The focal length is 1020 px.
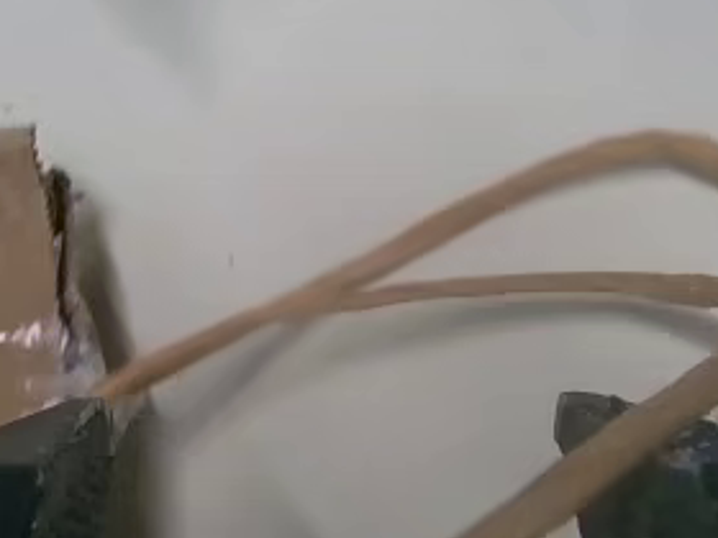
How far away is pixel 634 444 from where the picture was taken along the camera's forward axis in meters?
0.083

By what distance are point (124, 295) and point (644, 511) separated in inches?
3.98

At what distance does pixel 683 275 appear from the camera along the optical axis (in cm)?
11.7

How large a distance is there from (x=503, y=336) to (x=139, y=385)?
5.5 cm

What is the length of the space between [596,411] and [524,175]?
0.168 ft

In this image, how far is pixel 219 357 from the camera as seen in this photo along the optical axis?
5.82 inches

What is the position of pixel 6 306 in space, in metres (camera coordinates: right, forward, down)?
(-0.055, 0.152, 0.006)

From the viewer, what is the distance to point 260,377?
14.2cm

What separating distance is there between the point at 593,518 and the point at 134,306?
0.297 ft

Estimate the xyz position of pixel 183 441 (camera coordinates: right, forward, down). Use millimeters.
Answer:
(-26, 144, 25)

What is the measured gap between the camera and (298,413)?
13.6cm

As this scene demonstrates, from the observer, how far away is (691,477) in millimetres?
76

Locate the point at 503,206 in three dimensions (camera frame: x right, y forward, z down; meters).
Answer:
(0.018, 0.134, -0.008)

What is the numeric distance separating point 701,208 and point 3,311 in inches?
3.93

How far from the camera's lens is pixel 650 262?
12.0 centimetres

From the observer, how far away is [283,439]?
0.443 ft

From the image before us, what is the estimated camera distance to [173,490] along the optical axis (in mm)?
141
